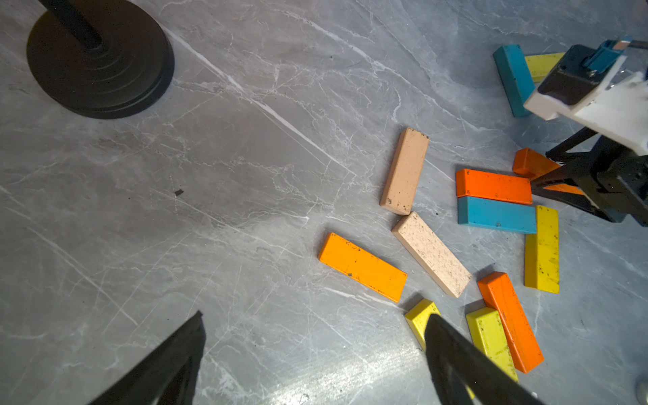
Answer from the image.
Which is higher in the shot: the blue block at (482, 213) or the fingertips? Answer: the blue block at (482, 213)
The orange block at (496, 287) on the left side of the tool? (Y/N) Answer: N
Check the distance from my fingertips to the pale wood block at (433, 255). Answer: 18.0 centimeters
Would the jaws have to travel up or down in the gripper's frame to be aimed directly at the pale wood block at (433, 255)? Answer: down
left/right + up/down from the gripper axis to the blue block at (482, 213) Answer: 18.2 centimeters to the right, 3.7 centimeters down
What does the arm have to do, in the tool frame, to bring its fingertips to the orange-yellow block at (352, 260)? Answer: 3.3 centimeters to the right, 5.8 centimeters down, 10.5 centimeters forward
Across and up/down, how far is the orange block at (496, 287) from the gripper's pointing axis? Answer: 18.8 centimeters to the right, 9.6 centimeters down
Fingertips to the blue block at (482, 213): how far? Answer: 24.0 centimeters
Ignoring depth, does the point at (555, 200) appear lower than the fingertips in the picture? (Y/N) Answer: N
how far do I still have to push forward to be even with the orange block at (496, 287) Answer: 11.0 centimeters
